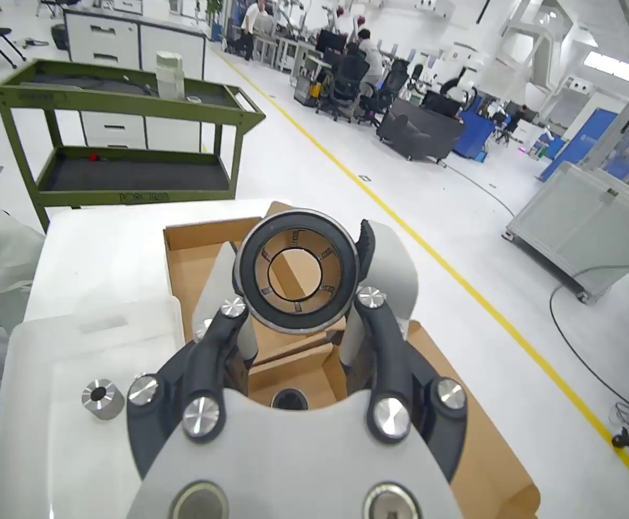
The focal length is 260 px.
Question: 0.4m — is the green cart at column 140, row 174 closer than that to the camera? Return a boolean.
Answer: False

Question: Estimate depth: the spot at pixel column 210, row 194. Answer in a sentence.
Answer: The depth is 0.98m.

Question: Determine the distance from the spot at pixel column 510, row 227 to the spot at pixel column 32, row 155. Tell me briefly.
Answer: Just about 4.06m.

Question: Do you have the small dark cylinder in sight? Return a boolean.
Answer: True

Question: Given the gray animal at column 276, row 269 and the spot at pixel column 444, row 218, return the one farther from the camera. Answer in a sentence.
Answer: I can't find the gray animal in this picture.

